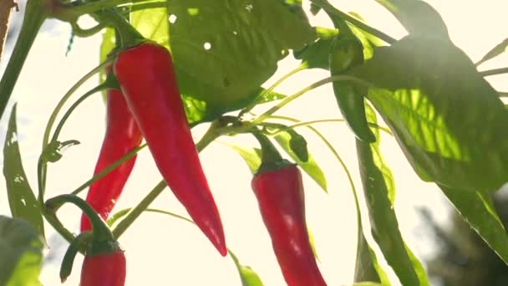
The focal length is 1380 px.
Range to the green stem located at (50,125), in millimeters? 602
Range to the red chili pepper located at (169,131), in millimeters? 579
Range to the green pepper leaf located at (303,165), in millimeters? 709
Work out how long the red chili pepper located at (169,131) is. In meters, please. 0.095
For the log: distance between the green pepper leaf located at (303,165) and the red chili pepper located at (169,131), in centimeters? 14.4
